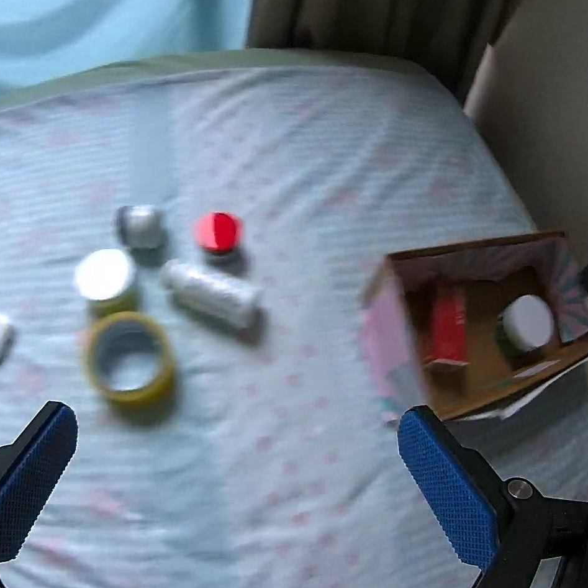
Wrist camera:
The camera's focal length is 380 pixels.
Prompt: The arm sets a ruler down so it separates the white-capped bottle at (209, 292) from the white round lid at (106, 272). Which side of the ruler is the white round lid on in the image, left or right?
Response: left

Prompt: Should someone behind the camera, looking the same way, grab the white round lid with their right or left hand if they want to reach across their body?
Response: right

